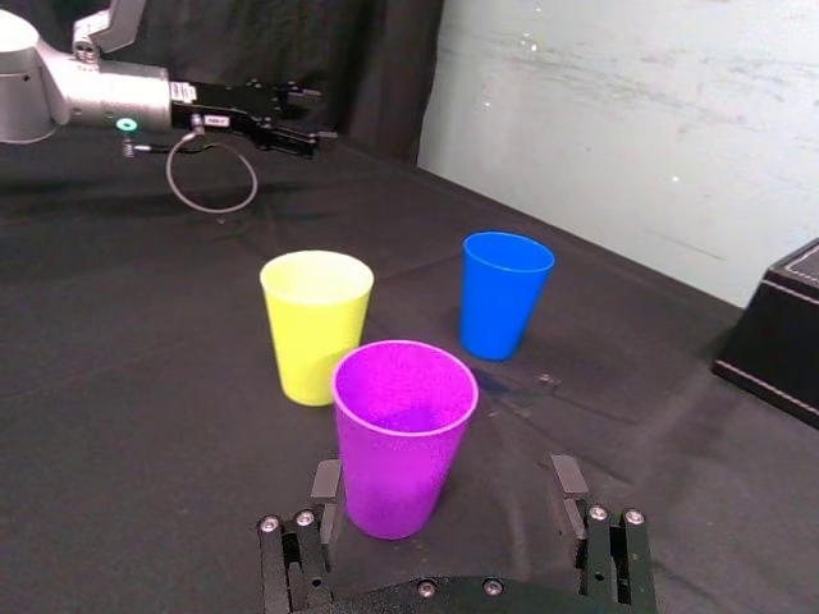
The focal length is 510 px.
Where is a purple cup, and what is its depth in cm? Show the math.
Pixel: (405, 395)
Edges: (351, 519), (424, 344)
Apparent span = √((424 - 351)² + (519 - 344)²) = 190 px
Physical span ≈ 9.1 cm
Depth = focal length · physical span / apparent span = 510 · 9.1 / 190 = 24.4 cm
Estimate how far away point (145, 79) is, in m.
0.422
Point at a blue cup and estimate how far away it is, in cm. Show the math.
Pixel: (521, 259)
Edges: (504, 358), (510, 234)
Apparent span = √((510 - 504)² + (358 - 234)²) = 124 px
Physical span ≈ 9.4 cm
Depth = focal length · physical span / apparent span = 510 · 9.4 / 124 = 38.7 cm
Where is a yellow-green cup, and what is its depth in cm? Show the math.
Pixel: (316, 291)
Edges: (271, 335), (364, 317)
Apparent span = √((364 - 271)² + (335 - 317)²) = 95 px
Physical span ≈ 5.4 cm
Depth = focal length · physical span / apparent span = 510 · 5.4 / 95 = 29.0 cm
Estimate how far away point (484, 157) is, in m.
1.026
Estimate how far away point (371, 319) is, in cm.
40.9
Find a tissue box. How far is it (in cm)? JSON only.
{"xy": [769, 357], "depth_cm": 36.5}
